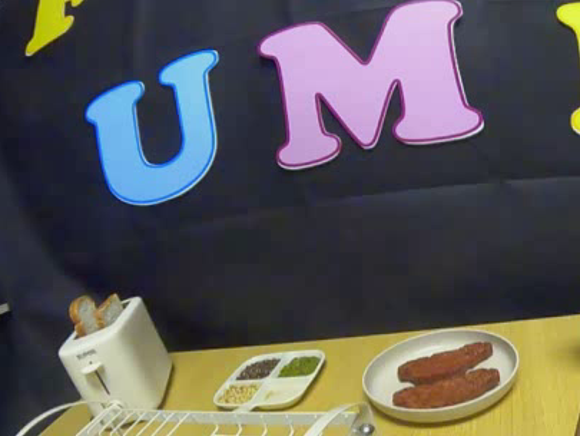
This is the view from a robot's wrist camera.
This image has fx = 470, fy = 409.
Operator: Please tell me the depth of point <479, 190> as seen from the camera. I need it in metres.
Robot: That's 0.709 metres.
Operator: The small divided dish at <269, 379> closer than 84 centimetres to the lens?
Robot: Yes.
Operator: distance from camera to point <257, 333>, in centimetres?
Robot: Around 87.9 centimetres.
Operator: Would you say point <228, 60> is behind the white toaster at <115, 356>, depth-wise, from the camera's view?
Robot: Yes.
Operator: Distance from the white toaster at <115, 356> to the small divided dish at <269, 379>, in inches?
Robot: Just about 9.7 inches.
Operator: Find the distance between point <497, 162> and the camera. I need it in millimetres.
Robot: Approximately 693 millimetres.
